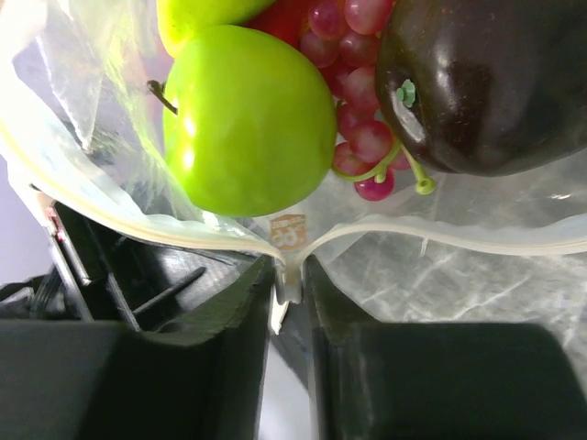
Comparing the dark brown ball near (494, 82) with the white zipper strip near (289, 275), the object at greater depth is the white zipper strip.
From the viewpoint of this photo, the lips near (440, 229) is 19 cm away.
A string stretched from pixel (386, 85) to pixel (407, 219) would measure 10 cm.
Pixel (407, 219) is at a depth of 21 cm.
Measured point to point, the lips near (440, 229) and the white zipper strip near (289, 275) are 9 cm apart.
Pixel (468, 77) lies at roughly 10 cm from the camera.
